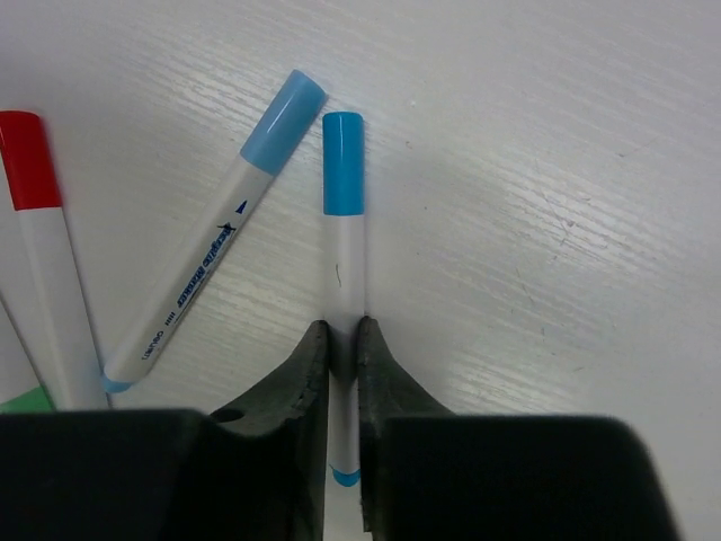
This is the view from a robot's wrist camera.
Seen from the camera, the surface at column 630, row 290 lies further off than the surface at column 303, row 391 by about 2.3in.
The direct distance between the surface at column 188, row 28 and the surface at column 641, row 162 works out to 5.7in.
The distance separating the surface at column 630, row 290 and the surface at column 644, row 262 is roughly 0.4in.
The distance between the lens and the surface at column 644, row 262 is 5.6in.
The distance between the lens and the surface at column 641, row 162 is 5.4in.
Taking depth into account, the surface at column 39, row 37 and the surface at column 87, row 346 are 3.9in apart.
